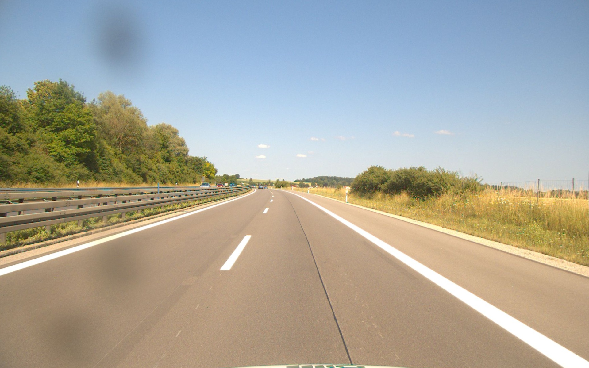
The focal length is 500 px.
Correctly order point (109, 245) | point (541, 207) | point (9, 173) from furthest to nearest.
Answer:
1. point (9, 173)
2. point (541, 207)
3. point (109, 245)

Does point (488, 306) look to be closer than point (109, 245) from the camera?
Yes

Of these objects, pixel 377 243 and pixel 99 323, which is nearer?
pixel 99 323

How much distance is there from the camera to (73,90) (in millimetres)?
60815

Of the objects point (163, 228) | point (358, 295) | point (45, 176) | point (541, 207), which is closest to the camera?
point (358, 295)

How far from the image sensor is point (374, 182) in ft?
161

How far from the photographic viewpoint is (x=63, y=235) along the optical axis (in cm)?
1309

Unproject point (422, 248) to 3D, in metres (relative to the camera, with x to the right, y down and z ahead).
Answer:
(3.03, 1.58, 12.16)

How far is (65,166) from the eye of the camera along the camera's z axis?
187ft

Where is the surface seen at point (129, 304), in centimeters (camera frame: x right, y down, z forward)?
(-212, 147, 618)

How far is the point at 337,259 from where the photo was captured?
10.2m

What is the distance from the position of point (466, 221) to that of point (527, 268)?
12952mm

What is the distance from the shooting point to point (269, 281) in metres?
7.76

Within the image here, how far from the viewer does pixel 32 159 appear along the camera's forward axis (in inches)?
1925

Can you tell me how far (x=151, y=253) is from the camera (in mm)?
10735

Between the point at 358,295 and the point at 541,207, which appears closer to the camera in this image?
the point at 358,295

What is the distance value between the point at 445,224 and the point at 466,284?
42.4ft

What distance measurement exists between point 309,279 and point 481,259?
449 cm

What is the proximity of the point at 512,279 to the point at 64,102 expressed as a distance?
6088cm

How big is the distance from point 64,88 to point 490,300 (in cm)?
6392

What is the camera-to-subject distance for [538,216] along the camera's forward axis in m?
17.6

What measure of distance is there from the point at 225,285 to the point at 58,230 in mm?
7482

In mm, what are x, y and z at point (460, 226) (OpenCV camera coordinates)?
(6142, 1656, 18846)
